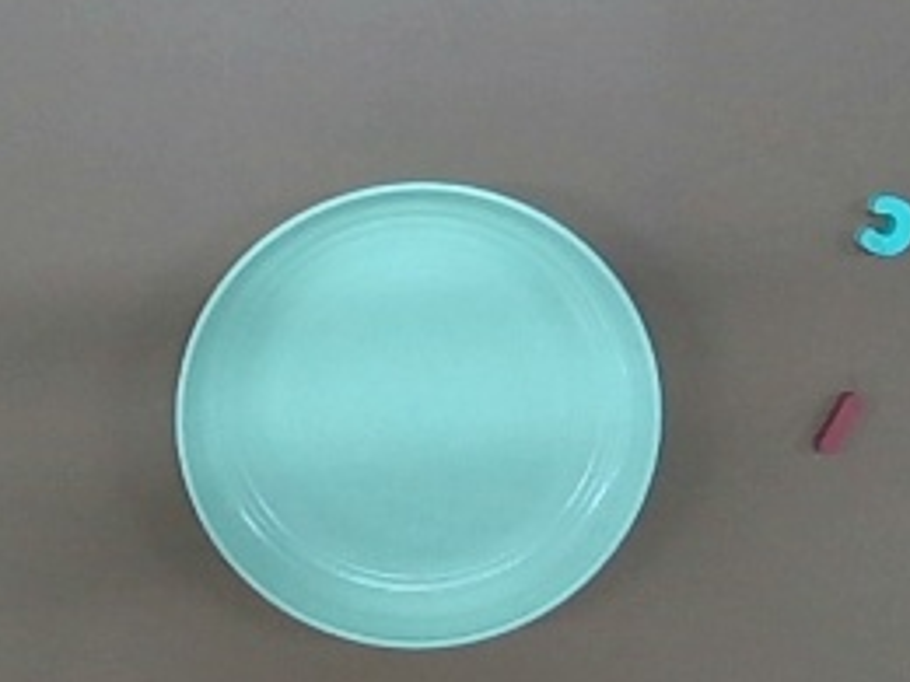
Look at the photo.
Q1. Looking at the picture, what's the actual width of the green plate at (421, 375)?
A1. 0.196 meters

